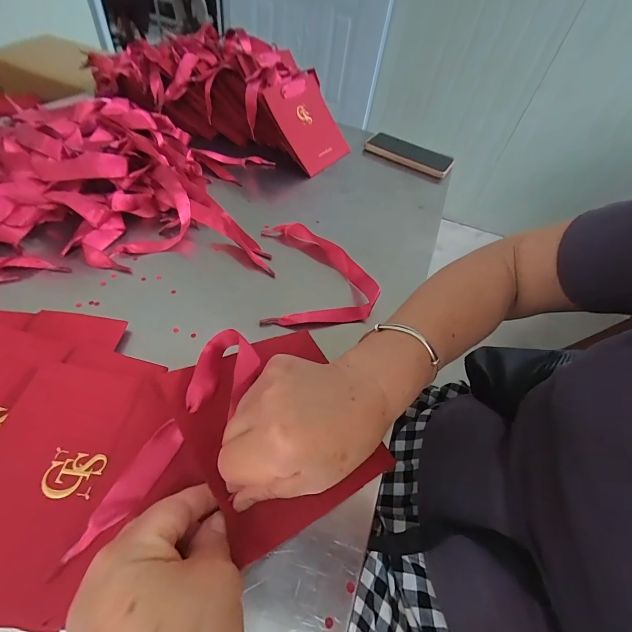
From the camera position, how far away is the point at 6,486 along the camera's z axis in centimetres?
19.3

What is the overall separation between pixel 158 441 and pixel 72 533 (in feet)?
0.201

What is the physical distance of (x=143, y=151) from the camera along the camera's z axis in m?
0.410

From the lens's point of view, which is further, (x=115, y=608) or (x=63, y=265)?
(x=63, y=265)

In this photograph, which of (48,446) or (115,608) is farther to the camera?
(48,446)

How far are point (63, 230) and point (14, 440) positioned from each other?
27.9 centimetres

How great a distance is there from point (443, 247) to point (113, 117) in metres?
0.550

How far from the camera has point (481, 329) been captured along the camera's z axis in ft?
0.896

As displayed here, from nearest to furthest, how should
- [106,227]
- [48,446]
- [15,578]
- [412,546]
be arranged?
[15,578]
[48,446]
[412,546]
[106,227]

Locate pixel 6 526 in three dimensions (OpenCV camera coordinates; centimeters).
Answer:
(-17.3, 11.8, 18.0)

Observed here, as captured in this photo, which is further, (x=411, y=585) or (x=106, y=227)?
(x=106, y=227)

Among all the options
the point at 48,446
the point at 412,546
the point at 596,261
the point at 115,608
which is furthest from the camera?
the point at 412,546

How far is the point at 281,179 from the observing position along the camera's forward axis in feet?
1.825

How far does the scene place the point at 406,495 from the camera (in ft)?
1.108

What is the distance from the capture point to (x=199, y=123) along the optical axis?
1.851 ft

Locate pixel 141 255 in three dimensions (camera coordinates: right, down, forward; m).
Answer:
(-0.195, -0.068, 0.359)

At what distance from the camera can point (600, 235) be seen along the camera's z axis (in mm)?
237

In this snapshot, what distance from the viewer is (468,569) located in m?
0.268

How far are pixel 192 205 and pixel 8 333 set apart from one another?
0.216 m

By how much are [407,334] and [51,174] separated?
404mm

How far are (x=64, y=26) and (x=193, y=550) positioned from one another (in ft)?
6.624

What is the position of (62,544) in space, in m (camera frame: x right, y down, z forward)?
(-0.142, 0.128, 0.180)

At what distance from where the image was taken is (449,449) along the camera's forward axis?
0.339 meters
